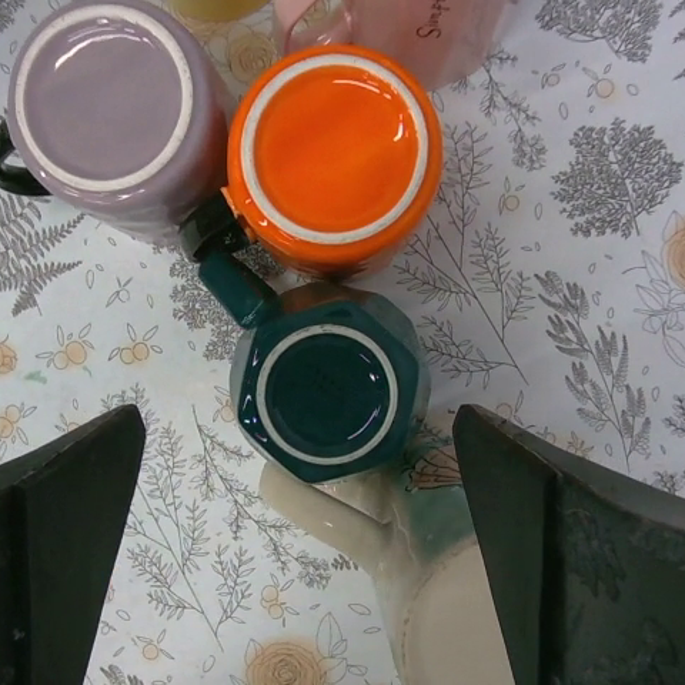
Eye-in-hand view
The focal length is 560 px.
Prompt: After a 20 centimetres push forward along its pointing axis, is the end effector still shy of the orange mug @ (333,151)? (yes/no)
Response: no

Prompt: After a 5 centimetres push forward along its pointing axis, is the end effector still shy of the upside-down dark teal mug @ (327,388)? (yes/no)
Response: no

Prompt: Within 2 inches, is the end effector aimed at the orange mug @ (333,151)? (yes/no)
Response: yes

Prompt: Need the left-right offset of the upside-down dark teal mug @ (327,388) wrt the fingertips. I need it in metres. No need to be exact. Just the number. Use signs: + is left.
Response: -0.01

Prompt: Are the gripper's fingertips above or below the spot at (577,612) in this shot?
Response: above

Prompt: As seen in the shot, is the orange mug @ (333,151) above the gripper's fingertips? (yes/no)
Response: yes

